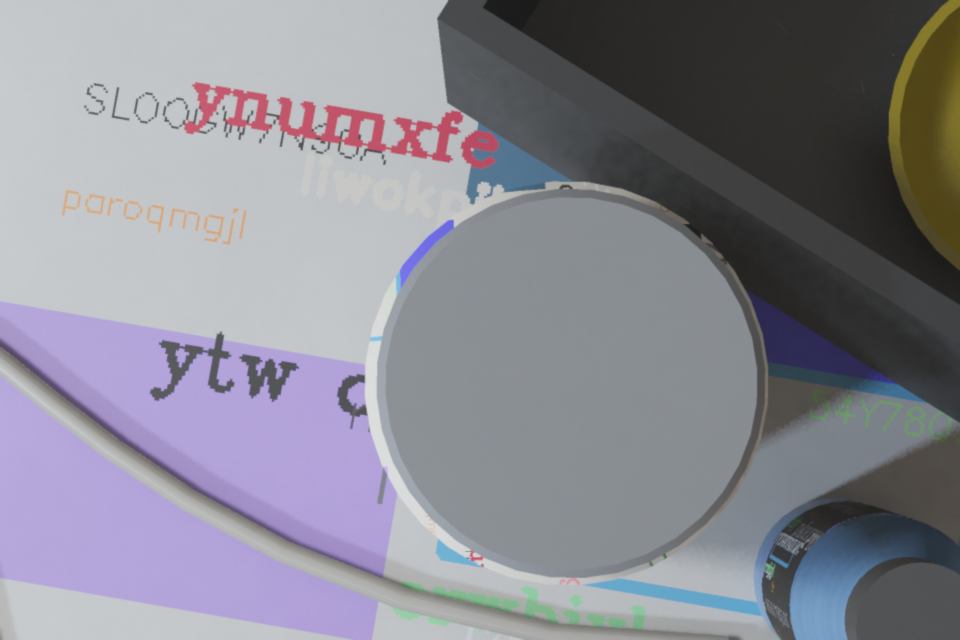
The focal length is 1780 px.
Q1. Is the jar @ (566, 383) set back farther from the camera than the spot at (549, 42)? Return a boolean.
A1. False

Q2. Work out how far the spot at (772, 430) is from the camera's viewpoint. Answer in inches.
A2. 19.9 in

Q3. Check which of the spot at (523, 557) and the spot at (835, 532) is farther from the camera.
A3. The spot at (835, 532)

